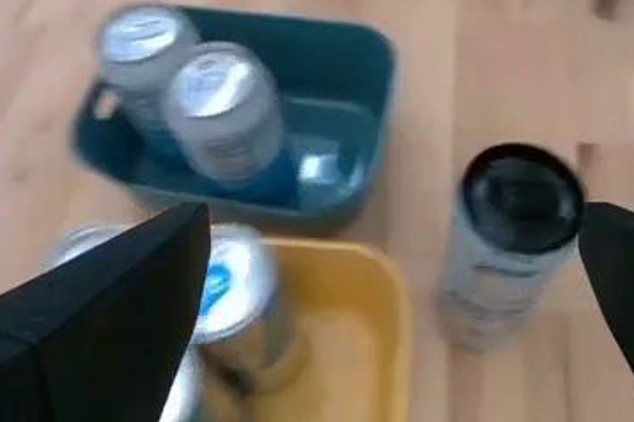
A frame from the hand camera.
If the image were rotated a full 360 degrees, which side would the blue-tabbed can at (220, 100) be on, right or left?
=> left
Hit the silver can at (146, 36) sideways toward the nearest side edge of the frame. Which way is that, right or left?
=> left
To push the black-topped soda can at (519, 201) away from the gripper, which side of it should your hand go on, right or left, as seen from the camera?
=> left
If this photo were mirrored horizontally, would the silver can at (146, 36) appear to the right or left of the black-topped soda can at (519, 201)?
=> right
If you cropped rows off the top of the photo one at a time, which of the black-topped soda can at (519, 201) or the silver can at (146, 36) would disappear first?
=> the silver can
